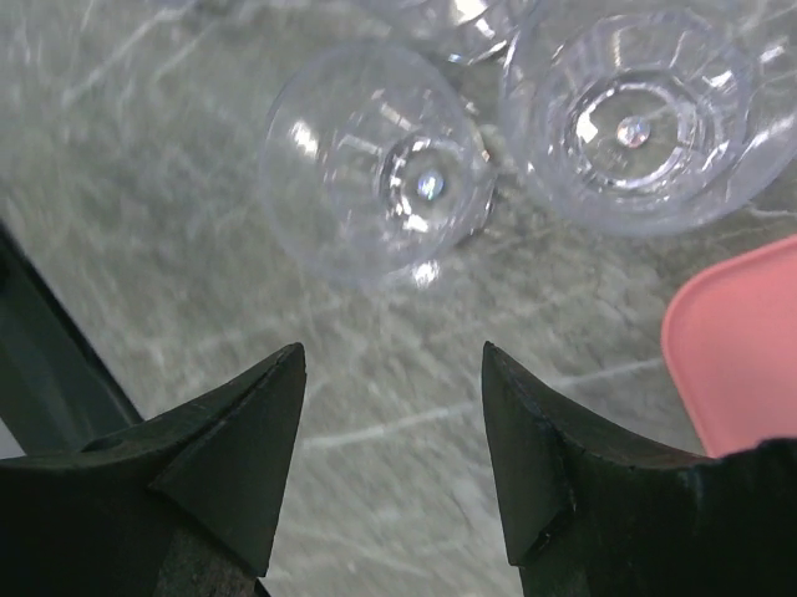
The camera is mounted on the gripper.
Along the gripper's forward direction, how far do the fingertips have left to the pink tray located at (729,330)? I need it in m.
around 0.044 metres
Is the pink tray located at (729,330) located on the left relative to the gripper in this image?
no
